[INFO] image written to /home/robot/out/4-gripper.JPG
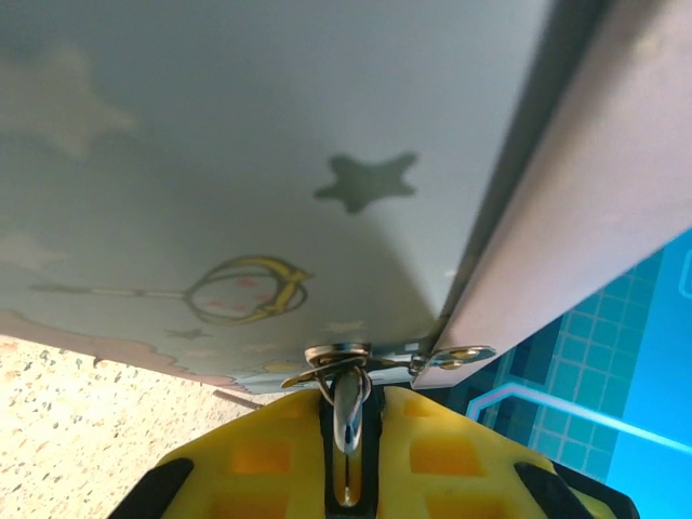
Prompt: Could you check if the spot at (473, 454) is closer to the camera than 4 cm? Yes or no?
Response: No

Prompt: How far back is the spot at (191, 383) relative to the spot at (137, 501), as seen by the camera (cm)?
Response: Approx. 16.3 cm

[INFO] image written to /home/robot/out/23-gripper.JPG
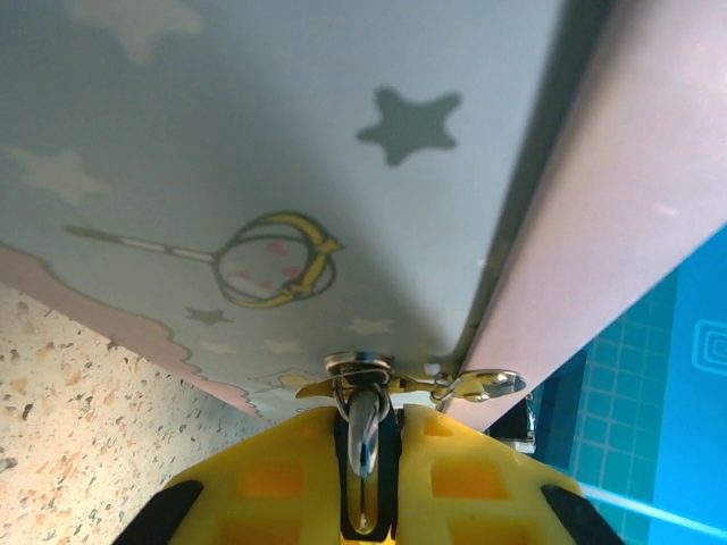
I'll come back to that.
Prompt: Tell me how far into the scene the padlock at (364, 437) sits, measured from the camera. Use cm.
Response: Approx. 6.1 cm

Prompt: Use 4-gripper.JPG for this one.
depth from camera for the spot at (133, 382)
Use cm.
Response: Approx. 16.9 cm

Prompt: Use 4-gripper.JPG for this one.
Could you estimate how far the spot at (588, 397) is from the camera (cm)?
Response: Approx. 61.5 cm

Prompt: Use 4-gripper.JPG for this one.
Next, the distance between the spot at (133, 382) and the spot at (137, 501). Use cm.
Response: Approx. 13.1 cm

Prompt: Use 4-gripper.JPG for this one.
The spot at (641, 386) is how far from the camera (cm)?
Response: Approx. 60.4 cm

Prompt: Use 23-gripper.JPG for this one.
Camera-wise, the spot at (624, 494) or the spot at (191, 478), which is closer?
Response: The spot at (191, 478)

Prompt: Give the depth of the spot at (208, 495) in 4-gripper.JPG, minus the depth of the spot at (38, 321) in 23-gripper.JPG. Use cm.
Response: -3.9 cm

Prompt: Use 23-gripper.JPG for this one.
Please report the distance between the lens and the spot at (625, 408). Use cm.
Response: Approx. 63.8 cm

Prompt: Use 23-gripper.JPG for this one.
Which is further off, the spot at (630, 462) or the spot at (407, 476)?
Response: The spot at (630, 462)

